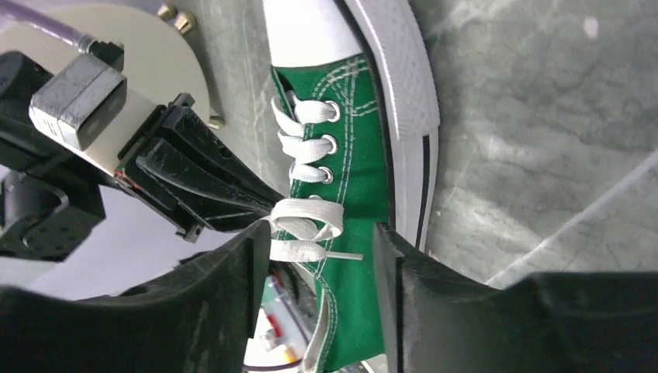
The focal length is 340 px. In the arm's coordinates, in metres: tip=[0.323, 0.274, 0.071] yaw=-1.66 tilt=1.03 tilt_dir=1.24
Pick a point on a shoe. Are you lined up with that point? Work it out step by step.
Shoe: at (354, 106)
Spot straight below the gripper: (372, 205)
Gap right in the picture ≈ -0.010 m
Gap up in the picture ≈ 0.047 m
Picture right, in the arm's axes = (cos(yaw), sin(yaw)) = (cos(-1.66), sin(-1.66)) = (-0.089, -0.996)
Picture up, in the arm's axes = (-sin(yaw), cos(yaw)) = (0.996, -0.089)
Move = gap right · picture right + gap up · picture up = -0.010 · (-0.089, -0.996) + 0.047 · (0.996, -0.089) = (0.048, 0.006) m
New position = tip + move = (0.323, 0.274) + (0.048, 0.006) = (0.371, 0.280) m
Distance to move = √(0.048² + 0.006²) = 0.048 m
Lined up (within 0.02 m)? 0.048 ≥ 0.02, so no
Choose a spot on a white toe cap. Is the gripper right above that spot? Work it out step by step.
White toe cap: at (311, 39)
Spot straight below the gripper: (372, 205)
Gap right in the picture ≈ -0.031 m
Gap up in the picture ≈ 0.069 m
Picture right, in the arm's axes = (cos(yaw), sin(yaw)) = (cos(-1.66), sin(-1.66)) = (-0.089, -0.996)
Picture up, in the arm's axes = (-sin(yaw), cos(yaw)) = (0.996, -0.089)
Move = gap right · picture right + gap up · picture up = -0.031 · (-0.089, -0.996) + 0.069 · (0.996, -0.089) = (0.071, 0.025) m
New position = tip + move = (0.323, 0.274) + (0.071, 0.025) = (0.394, 0.299) m
Distance to move = √(0.071² + 0.025²) = 0.075 m
Lined up (within 0.02 m)? 0.075 ≥ 0.02, so no
